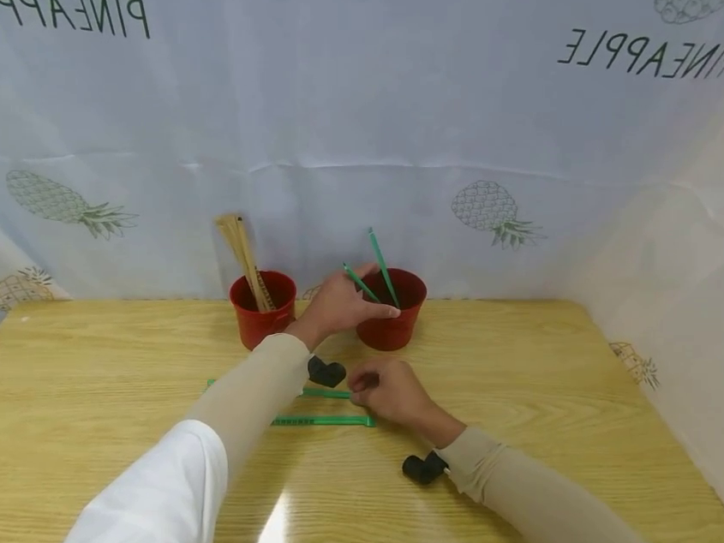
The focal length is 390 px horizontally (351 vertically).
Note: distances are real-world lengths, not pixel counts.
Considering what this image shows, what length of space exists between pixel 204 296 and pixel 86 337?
191 mm

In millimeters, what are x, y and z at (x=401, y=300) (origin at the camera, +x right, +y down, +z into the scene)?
(62, 52, 627)

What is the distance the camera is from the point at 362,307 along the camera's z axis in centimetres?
51.6

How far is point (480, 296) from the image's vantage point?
2.472 feet

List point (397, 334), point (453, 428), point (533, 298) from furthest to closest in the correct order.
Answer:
point (533, 298), point (397, 334), point (453, 428)

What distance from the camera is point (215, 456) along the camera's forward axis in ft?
1.011

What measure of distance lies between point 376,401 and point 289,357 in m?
0.147

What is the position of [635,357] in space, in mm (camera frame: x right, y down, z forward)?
(425, 149, 636)

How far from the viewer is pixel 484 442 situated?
423 mm

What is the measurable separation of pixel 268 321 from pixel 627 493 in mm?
522

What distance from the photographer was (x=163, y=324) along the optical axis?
2.072ft

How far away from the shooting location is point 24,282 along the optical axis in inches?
23.88

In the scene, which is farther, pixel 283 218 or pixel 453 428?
pixel 283 218

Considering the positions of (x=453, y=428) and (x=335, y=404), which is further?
(x=335, y=404)

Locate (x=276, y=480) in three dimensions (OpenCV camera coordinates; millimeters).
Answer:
(-106, 287, 473)

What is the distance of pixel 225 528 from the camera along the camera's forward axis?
0.427 meters

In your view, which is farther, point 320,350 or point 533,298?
point 533,298

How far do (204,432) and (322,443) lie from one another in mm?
235

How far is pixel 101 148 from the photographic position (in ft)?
1.527

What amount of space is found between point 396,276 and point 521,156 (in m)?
0.249

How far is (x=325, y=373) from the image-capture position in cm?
47.2

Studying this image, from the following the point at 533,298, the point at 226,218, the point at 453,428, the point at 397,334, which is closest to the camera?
the point at 453,428

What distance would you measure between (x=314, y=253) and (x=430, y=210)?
19.3 centimetres
